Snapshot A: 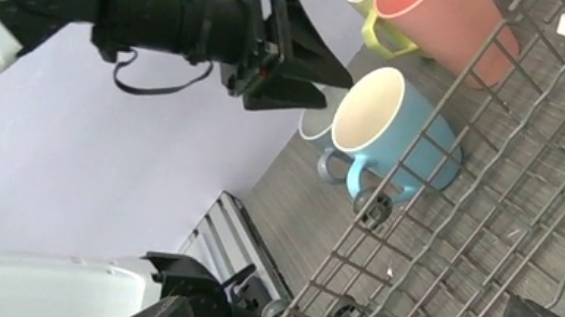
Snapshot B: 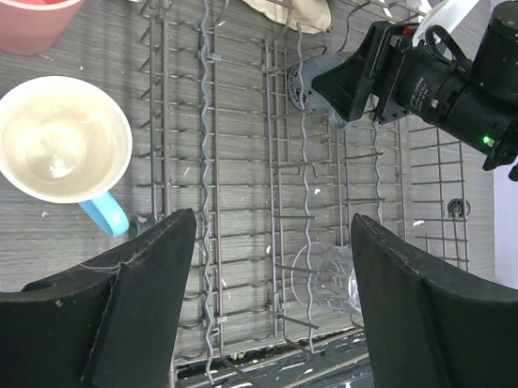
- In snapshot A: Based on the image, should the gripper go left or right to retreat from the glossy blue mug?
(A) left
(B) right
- A
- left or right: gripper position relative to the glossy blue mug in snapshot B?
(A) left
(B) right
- B
